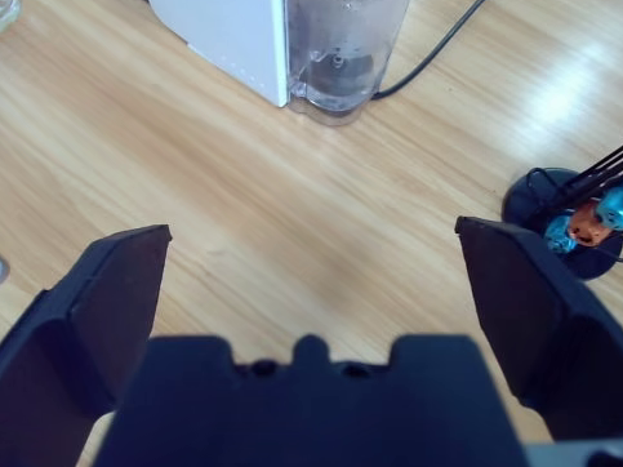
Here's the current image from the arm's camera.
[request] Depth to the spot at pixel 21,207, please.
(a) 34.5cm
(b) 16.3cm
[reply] a
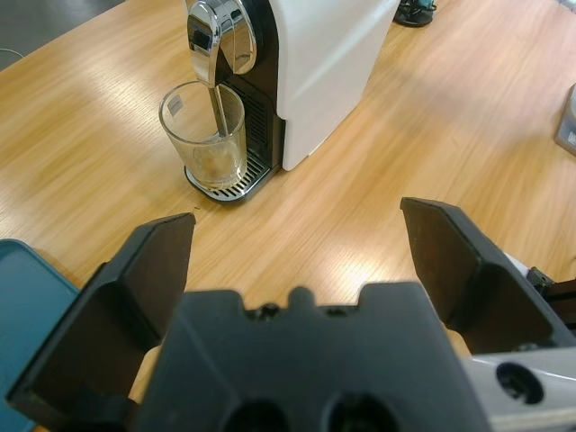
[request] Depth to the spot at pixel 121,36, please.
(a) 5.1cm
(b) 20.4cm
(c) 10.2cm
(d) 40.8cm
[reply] d
